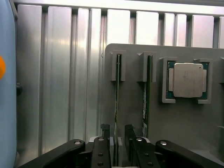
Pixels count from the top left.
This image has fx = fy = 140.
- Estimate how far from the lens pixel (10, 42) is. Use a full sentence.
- Seen from the camera, pixel (10, 42) lies at a depth of 148 mm.
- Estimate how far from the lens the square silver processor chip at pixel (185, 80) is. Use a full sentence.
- Seen from the camera, the square silver processor chip at pixel (185, 80) lies at a depth of 171 mm.
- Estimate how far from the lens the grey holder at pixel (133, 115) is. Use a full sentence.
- Seen from the camera, the grey holder at pixel (133, 115) lies at a depth of 183 mm.
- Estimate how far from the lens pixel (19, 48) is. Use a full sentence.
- Seen from the camera, pixel (19, 48) lies at a depth of 182 mm.
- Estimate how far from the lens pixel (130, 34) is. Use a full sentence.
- Seen from the camera, pixel (130, 34) lies at a depth of 191 mm.
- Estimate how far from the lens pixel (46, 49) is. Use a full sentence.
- Seen from the camera, pixel (46, 49) lies at a depth of 186 mm.
